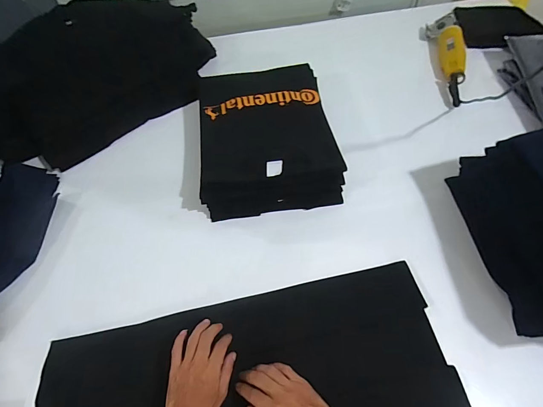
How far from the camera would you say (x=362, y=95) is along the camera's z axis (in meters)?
0.914

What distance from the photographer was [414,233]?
66.5cm

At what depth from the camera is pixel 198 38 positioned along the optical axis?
921mm

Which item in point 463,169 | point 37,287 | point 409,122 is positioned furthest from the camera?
point 409,122

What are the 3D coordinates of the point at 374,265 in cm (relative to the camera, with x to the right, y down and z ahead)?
(21.1, 12.7, 65.9)

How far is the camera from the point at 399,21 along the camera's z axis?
1028mm

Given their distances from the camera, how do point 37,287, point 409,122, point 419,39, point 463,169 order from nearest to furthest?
point 37,287 → point 463,169 → point 409,122 → point 419,39

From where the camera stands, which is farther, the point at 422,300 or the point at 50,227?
the point at 50,227

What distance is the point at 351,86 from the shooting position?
36.53 inches

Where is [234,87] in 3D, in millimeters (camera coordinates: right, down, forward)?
(-96, -301, 829)

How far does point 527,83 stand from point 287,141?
2.210ft

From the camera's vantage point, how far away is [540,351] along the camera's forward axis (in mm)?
568

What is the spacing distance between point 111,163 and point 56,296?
0.319 metres

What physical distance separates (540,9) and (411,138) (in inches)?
50.05

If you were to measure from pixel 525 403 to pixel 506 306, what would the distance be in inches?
6.27

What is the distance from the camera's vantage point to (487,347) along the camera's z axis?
579 mm

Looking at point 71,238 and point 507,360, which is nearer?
point 507,360

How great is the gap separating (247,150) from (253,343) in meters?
0.392

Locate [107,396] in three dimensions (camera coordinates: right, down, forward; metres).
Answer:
(-0.265, 0.312, 0.516)

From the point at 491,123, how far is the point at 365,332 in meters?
0.639

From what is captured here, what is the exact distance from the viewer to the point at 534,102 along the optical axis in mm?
824

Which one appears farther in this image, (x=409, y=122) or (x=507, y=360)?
(x=409, y=122)

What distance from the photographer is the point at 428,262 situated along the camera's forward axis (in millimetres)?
641
